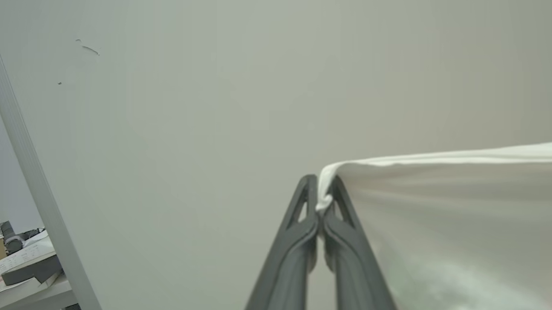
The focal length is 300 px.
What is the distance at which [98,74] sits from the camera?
0.827 feet

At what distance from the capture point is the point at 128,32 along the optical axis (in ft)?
0.898

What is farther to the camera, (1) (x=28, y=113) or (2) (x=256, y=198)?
(2) (x=256, y=198)

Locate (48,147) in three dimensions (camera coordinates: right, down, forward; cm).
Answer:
(-17.0, -0.5, 23.5)

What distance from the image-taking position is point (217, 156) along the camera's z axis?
329mm

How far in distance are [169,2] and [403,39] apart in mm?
252

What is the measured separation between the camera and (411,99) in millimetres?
353

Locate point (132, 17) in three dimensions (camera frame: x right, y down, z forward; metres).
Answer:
(-0.125, -0.121, 0.273)

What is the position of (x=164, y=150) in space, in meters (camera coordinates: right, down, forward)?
(-0.105, -0.004, 0.292)

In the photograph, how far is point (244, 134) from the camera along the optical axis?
1.100 feet

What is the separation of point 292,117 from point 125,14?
18.3cm

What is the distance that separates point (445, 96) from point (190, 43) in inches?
12.01

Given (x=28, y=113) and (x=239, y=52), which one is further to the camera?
(x=239, y=52)

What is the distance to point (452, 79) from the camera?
35.2cm

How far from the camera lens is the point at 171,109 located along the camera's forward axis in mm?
290

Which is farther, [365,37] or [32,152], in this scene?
[365,37]

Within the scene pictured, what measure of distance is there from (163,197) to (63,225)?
0.080 m

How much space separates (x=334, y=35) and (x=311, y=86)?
6.1 centimetres

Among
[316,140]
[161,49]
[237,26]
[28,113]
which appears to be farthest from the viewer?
[316,140]

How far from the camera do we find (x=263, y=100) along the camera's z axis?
1.082 feet

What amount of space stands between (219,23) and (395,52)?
20.0 centimetres

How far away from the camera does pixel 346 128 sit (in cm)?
34.8

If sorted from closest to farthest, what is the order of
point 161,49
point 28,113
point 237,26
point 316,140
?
point 28,113, point 161,49, point 237,26, point 316,140
